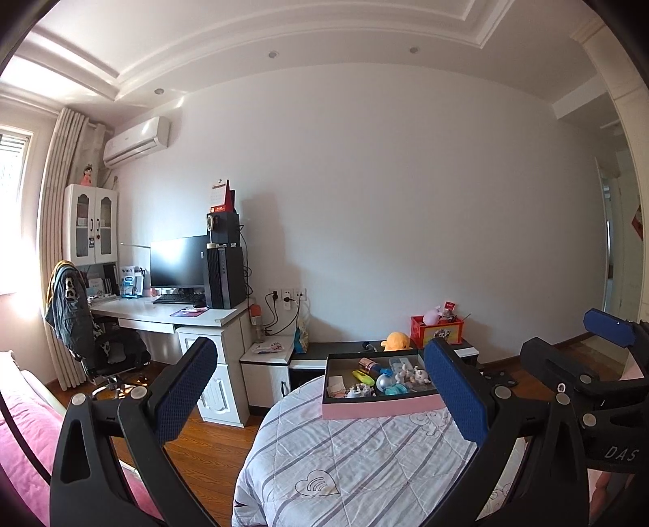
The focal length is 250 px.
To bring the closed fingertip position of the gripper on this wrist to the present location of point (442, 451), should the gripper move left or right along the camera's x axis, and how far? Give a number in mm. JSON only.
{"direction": "right", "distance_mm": 227}

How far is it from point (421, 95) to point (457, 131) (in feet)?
1.383

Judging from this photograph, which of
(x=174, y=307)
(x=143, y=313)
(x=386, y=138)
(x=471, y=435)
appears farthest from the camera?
(x=386, y=138)

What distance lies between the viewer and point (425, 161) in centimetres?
159.7

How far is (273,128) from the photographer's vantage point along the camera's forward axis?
1.661 metres

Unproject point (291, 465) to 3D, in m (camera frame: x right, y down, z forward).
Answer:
(-0.048, 0.348, 0.334)

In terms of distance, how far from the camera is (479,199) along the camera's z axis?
1.578 metres

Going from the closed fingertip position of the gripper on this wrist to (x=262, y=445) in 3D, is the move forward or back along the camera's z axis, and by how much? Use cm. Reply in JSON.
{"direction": "forward", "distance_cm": 25.5}

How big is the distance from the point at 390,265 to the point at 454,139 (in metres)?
1.145

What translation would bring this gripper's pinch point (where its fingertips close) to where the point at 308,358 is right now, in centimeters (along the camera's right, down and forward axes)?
(-6.5, 53.2, 133.6)

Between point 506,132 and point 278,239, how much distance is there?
2198mm

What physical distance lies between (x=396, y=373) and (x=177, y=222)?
1.892 m

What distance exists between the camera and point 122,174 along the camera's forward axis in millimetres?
1792

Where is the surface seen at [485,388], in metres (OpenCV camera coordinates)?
(0.062, 0.045, 0.069)

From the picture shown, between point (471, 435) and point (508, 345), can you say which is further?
point (508, 345)

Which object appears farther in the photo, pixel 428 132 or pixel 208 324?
pixel 428 132

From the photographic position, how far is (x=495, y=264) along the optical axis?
5.224 ft

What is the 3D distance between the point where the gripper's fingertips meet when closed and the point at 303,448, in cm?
39.6

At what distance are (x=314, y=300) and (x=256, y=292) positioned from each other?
419 millimetres

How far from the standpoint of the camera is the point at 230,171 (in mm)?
1703

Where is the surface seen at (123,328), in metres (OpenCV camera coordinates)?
(-1.410, 0.449, 1.362)

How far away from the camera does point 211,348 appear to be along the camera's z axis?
106 millimetres

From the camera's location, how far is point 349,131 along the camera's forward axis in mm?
1626

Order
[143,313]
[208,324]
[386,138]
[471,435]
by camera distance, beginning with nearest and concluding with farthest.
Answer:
[471,435]
[208,324]
[143,313]
[386,138]

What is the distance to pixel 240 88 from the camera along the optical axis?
65.11 inches

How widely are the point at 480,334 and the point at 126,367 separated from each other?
2.680 metres

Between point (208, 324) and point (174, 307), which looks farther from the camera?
point (174, 307)
